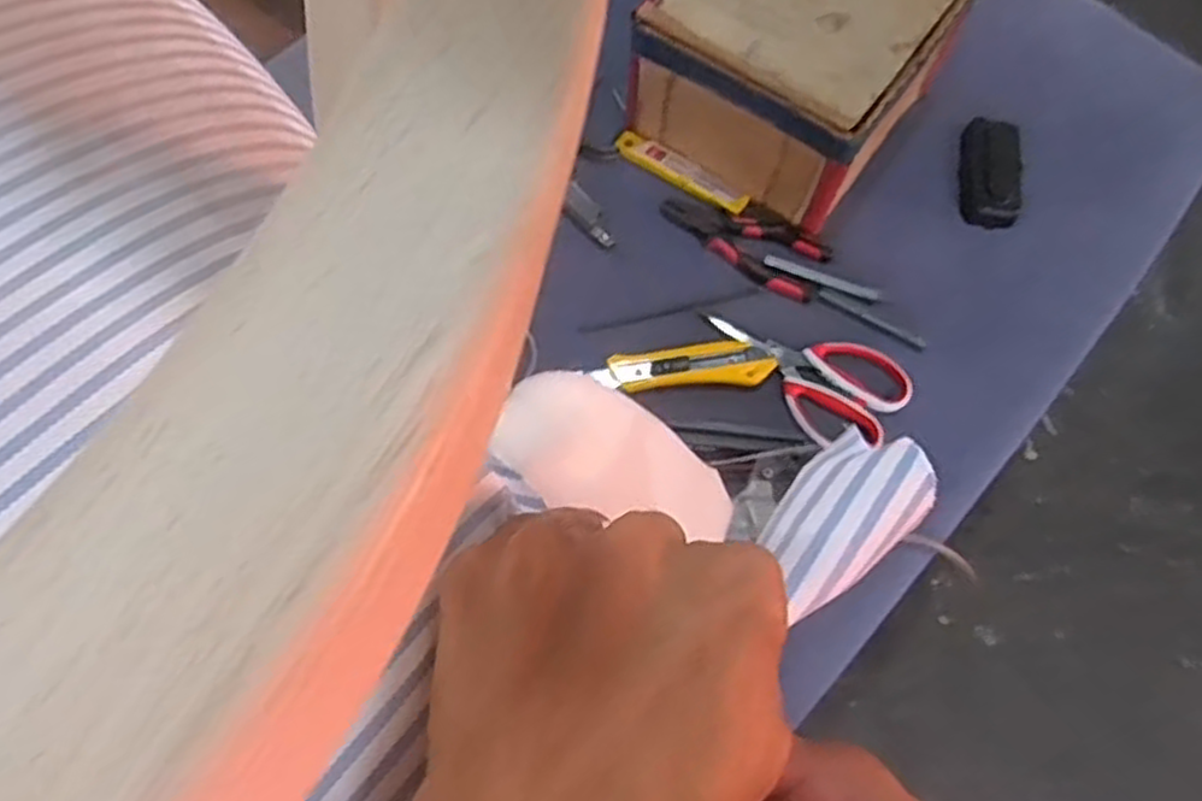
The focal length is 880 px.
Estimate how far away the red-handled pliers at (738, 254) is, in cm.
79.1
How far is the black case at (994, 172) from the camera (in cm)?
82.7
